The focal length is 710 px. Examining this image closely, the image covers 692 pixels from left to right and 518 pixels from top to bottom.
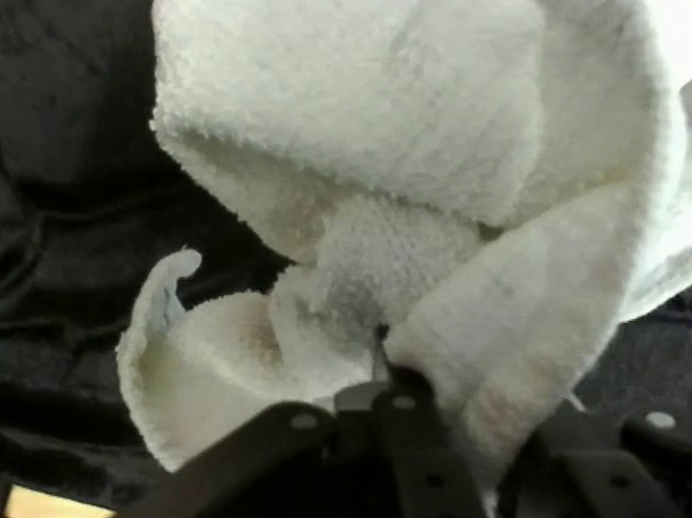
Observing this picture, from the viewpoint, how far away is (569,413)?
12.6 cm

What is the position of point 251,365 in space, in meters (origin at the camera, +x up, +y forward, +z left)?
(-0.026, 0.169, 0.023)

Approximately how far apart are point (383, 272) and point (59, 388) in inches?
11.76

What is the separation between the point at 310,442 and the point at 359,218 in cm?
5.2

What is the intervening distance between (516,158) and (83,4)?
26.0 centimetres

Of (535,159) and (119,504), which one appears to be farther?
(119,504)

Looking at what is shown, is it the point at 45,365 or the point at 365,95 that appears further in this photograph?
the point at 45,365

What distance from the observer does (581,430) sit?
4.76 inches

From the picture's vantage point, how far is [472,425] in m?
0.13

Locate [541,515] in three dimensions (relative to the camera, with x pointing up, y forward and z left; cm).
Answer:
(-4.3, 11.8, -3.2)

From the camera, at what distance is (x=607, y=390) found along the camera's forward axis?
518 millimetres

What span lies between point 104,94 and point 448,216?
248 millimetres

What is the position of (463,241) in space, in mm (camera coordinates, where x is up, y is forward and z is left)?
(3, 146, -24)

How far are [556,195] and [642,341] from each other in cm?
41.8

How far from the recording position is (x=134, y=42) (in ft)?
1.10

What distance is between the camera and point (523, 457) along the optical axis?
0.422ft

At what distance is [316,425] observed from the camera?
4.74 inches

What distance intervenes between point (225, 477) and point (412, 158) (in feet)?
0.23

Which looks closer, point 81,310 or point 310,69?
point 310,69

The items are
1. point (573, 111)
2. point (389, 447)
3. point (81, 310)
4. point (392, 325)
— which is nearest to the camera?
point (389, 447)

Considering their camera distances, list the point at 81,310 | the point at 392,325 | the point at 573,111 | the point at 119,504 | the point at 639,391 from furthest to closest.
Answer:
the point at 639,391, the point at 119,504, the point at 81,310, the point at 392,325, the point at 573,111

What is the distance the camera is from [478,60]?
131 mm

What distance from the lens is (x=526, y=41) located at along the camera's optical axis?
12.9 cm
